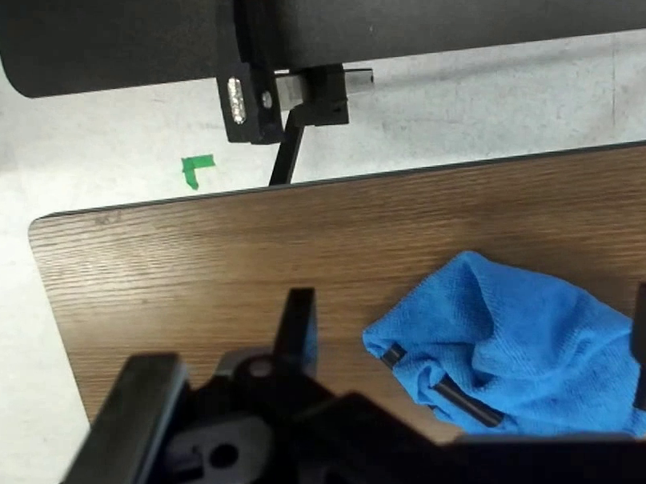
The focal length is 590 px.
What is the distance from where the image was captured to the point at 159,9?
12.36 inches

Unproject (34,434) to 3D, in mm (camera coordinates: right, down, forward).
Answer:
(-753, 509, 1629)

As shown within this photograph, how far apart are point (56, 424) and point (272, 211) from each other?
57.06 inches

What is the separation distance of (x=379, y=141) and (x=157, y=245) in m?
0.708

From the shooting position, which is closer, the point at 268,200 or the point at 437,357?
the point at 437,357

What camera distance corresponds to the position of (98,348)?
487mm

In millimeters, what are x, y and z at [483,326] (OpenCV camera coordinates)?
(94, 50, 338)

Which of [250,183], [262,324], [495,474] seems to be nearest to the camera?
[495,474]

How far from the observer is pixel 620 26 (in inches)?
9.62

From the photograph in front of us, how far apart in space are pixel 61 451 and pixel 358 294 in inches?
59.30

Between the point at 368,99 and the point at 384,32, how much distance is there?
81.1cm

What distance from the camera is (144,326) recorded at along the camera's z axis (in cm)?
46.4

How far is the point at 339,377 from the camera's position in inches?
16.42

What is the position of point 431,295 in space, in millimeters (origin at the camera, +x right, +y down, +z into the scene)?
(68, 33, 361)

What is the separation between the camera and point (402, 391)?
404 millimetres

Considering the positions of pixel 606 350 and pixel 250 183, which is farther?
pixel 250 183

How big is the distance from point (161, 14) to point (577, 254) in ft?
0.870

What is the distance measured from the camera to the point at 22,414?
1619 millimetres

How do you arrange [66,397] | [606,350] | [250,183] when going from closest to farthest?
[606,350] → [250,183] → [66,397]

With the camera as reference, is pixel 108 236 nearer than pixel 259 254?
No

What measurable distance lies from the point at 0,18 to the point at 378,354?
11.77 inches

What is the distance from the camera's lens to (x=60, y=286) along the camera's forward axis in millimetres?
480

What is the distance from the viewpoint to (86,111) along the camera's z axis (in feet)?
4.136
